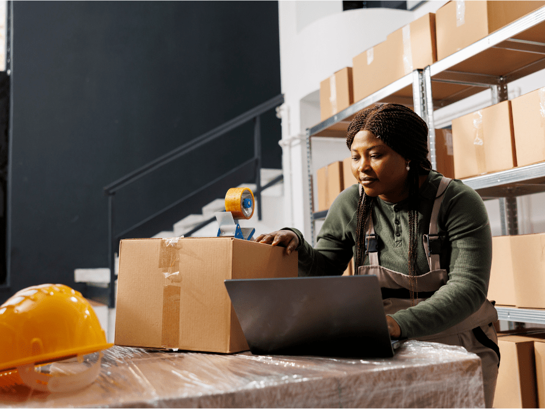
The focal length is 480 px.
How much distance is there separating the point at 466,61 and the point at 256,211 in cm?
251

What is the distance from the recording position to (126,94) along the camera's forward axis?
4.76 metres

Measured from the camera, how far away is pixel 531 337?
5.79 ft

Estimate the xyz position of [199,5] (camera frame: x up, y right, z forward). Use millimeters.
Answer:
(2132, -783, 5187)

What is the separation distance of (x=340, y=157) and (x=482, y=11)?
1.99 metres

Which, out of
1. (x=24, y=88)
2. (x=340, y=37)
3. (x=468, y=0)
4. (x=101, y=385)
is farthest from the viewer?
(x=24, y=88)

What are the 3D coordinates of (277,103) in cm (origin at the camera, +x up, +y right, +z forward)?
(91, 4, 439)

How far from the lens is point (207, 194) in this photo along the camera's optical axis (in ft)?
14.4

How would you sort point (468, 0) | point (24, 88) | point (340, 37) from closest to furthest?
point (468, 0), point (340, 37), point (24, 88)

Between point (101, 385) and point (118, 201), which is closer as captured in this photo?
point (101, 385)

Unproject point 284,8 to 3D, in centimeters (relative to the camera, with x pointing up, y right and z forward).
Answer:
(175, 11, 432)

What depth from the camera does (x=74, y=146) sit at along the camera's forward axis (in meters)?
4.48

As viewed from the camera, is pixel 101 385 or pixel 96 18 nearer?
pixel 101 385

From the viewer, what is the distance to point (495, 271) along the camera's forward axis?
1836 millimetres

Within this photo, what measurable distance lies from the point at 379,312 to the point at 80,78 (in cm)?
460

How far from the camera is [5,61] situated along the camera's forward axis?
174 inches

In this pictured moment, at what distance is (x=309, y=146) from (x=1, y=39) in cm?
318

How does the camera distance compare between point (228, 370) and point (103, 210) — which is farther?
point (103, 210)

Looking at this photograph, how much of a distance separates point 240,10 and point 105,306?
3518 millimetres

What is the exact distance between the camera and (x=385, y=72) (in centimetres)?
248

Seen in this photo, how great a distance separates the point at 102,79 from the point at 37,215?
4.72ft

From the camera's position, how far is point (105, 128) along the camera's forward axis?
4632 millimetres

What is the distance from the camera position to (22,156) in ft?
14.0
